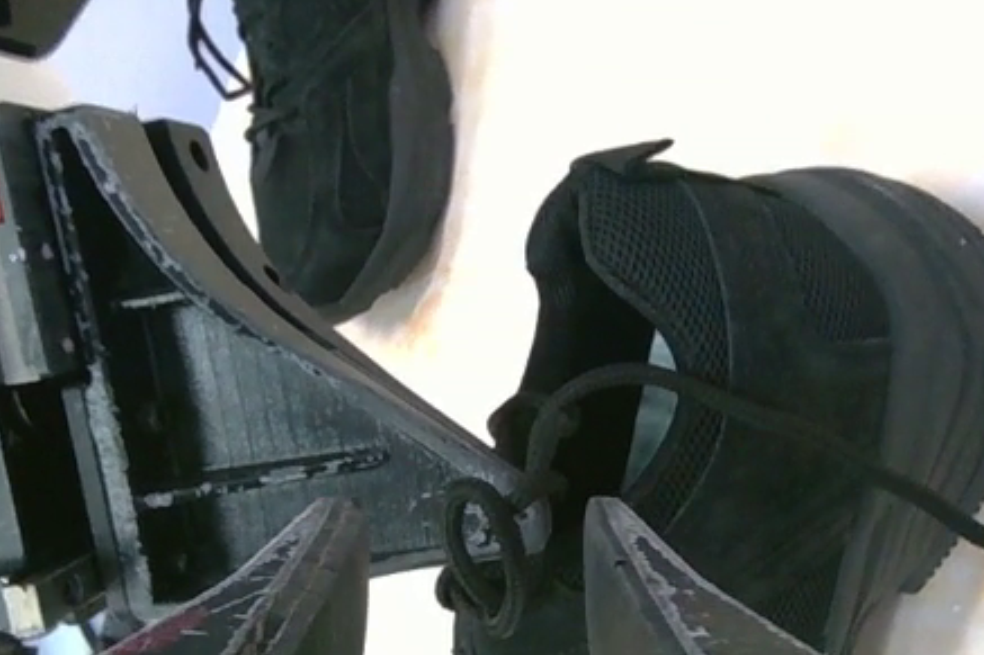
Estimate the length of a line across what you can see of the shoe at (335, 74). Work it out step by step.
Physical size ≈ 12.8 cm
Opposite edges: (196, 65), (450, 82)
Size in the image = √((450 - 196)² + (82 - 65)²) = 255 px
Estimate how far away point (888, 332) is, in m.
0.208
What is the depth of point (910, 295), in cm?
21.3
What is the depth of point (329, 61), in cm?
43.4
